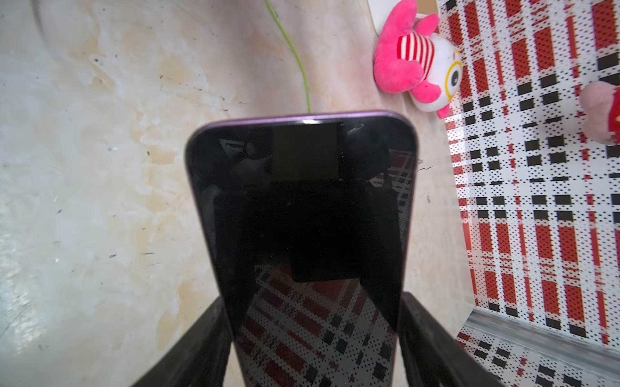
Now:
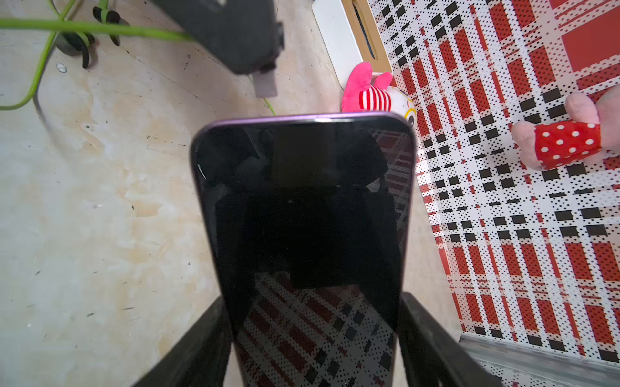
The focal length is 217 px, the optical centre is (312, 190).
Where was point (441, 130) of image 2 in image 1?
[486, 92]
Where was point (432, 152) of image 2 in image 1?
[471, 117]
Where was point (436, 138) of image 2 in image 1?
[478, 101]
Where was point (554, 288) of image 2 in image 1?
[589, 275]
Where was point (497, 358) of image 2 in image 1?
[507, 334]
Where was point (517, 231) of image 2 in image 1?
[558, 212]
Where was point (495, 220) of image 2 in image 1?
[534, 198]
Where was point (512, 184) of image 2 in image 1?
[564, 159]
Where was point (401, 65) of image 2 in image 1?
[449, 9]
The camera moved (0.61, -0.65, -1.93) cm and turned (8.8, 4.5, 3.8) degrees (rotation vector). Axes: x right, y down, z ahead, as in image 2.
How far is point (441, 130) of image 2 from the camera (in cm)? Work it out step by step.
Match in image 1: (486, 92)
Lens distortion: small, but non-square pixels can throw off triangulation
Depth by eye ≈ 56.9 cm
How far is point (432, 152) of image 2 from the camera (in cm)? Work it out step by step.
Match in image 1: (471, 117)
Lens distortion: small
Corrected for the turn = (471, 117) rotated by (-8.8, -4.5, -3.8) degrees = (437, 146)
Parallax in y = 146 - 152 = -6 px, too small to triangulate
Depth by eye ≈ 59.3 cm
